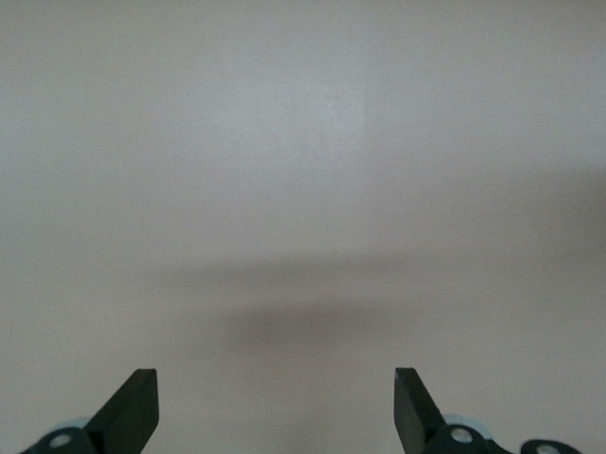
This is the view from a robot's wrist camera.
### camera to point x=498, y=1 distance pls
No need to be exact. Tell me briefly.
21 inches, roughly.

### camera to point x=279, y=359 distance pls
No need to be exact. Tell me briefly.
23 inches, roughly.

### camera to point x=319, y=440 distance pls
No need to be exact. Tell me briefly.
24 inches, roughly.

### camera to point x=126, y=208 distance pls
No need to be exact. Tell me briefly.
22 inches, roughly.

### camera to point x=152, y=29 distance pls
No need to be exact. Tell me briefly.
21 inches, roughly.

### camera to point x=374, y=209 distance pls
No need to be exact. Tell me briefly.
22 inches, roughly.

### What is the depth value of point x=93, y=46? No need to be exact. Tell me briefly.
About 21 inches.

